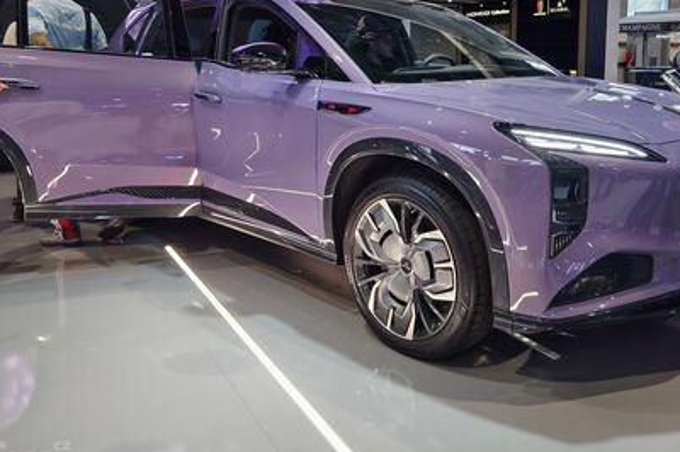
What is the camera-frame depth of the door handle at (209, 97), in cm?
324.3
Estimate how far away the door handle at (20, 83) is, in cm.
322.0
